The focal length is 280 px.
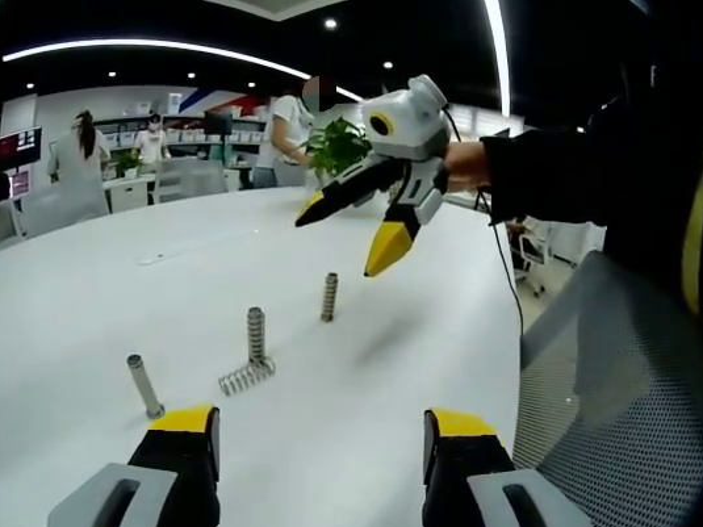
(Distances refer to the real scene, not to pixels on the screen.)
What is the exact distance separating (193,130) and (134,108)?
1390mm

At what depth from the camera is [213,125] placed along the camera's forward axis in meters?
3.434

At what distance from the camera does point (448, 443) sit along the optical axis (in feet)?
0.249

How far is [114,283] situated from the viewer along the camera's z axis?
0.318 meters

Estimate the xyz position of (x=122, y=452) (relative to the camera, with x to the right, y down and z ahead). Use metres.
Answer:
(-0.159, 0.132, 0.110)

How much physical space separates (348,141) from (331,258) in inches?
18.74

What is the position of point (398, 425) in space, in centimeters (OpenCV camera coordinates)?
(4.0, 12.8, 19.4)

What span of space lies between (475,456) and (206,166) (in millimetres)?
2802

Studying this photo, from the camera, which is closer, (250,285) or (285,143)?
(250,285)

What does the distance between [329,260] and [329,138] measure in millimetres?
519

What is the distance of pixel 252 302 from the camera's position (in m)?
0.337

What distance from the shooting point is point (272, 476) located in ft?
0.446

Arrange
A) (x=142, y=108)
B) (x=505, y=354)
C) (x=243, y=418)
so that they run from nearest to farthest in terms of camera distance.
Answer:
1. (x=243, y=418)
2. (x=505, y=354)
3. (x=142, y=108)

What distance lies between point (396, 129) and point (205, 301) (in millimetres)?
300

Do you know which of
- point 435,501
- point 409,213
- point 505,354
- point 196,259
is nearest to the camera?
point 435,501

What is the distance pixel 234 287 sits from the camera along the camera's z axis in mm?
367

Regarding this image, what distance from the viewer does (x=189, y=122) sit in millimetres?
4376

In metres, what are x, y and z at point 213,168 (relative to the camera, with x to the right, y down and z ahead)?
(-1.278, -0.920, 2.294)

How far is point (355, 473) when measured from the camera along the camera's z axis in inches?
5.85

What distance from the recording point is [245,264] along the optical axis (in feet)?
1.462

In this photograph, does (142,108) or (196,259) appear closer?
(196,259)

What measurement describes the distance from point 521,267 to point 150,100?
6.756 m

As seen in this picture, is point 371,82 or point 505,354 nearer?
point 505,354
